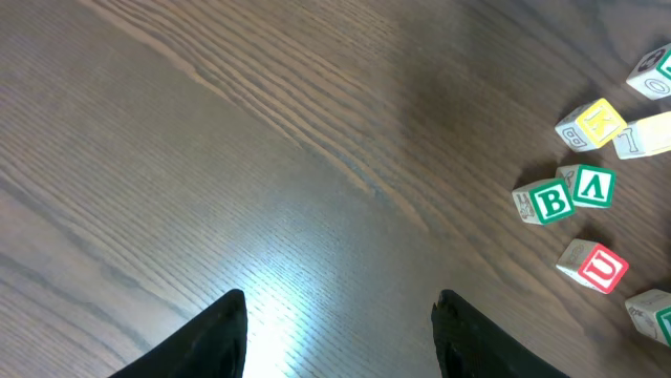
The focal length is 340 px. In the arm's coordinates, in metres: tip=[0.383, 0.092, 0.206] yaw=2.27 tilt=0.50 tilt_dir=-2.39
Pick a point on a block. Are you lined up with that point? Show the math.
Block: pixel (590, 263)
Going straight down, the gripper lands at: (343, 237)
Gap right in the picture: about 0.197 m
Gap up in the picture: about -0.016 m
Picture right, in the arm's axes = (cos(yaw), sin(yaw)) = (cos(2.27), sin(2.27)) = (-0.644, 0.765)
Picture up, in the arm's axes = (-sin(yaw), cos(yaw)) = (-0.765, -0.644)
Move = gap right * picture right + gap up * picture up = 0.197 * (-0.644, 0.765) + (-0.016) * (-0.765, -0.644) = (-0.115, 0.161) m
Goal = tip + move = (0.383, 0.092) + (-0.115, 0.161) = (0.268, 0.253) m
Length of the move = sqrt((-0.115)^2 + 0.161^2) = 0.198 m
Lined up (within 0.02 m)? 0.198 >= 0.02, so no
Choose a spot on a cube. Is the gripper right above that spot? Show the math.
Cube: pixel (541, 198)
Going straight down, the gripper lands at: (343, 237)
Gap right in the picture: about 0.159 m
Gap up in the picture: about 0.036 m
Picture right, in the arm's axes = (cos(yaw), sin(yaw)) = (cos(2.27), sin(2.27)) = (-0.644, 0.765)
Picture up, in the arm's axes = (-sin(yaw), cos(yaw)) = (-0.765, -0.644)
Move = gap right * picture right + gap up * picture up = 0.159 * (-0.644, 0.765) + 0.036 * (-0.765, -0.644) = (-0.130, 0.098) m
Goal = tip + move = (0.383, 0.092) + (-0.130, 0.098) = (0.253, 0.190) m
Length of the move = sqrt((-0.130)^2 + 0.098^2) = 0.163 m
Lined up (within 0.02 m)? 0.163 >= 0.02, so no
